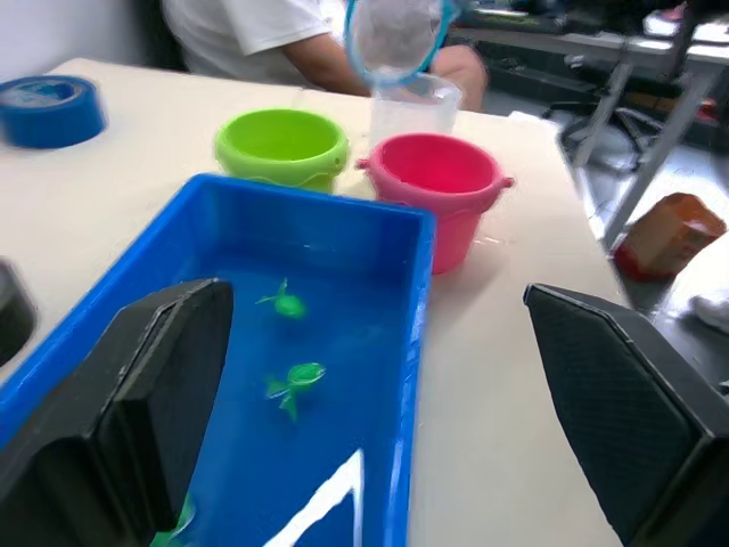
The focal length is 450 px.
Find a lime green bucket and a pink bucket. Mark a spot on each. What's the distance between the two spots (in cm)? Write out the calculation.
Lime green bucket: pixel (252, 145), depth ≈ 44.5 cm
Pink bucket: pixel (439, 173), depth ≈ 42.8 cm
Gap across the image ≈ 18.6 cm
Depth gap = 44.5 - 42.8 = 1.7 cm
Distance = √(gap across the image² + depth gap²) = √(18.6² + 1.7²) = 18.7 cm
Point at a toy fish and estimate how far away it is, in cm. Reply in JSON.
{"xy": [304, 375], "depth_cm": 28.8}
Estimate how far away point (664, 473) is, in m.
0.06
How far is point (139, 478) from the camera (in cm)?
6.5
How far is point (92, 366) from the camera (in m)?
0.06
